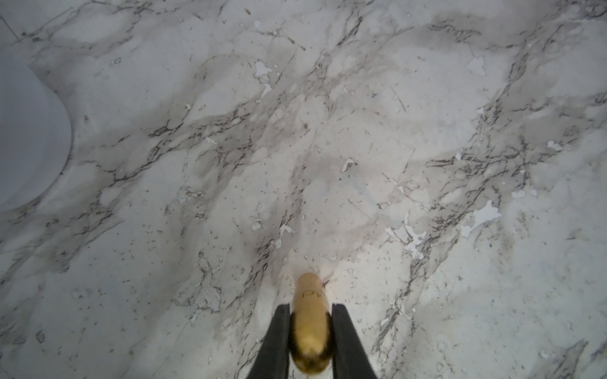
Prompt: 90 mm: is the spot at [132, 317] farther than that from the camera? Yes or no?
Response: Yes.

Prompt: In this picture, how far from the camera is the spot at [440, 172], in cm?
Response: 15.3

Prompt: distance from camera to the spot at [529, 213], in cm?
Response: 15.3

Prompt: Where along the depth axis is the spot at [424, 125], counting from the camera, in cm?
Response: 15.6

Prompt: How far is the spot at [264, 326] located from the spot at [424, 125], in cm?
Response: 17.2

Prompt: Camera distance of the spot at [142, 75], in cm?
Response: 15.3

